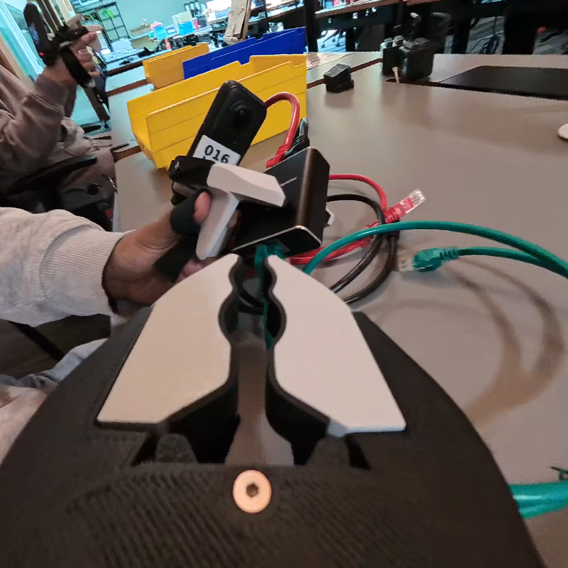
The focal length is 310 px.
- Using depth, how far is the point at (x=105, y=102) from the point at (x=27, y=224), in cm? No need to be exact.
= 219
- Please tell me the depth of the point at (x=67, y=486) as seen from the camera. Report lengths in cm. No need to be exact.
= 5
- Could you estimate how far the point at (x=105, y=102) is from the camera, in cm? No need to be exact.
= 190
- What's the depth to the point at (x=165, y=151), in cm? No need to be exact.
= 46
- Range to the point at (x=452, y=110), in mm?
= 477
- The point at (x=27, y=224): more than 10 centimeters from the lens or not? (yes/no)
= Yes.
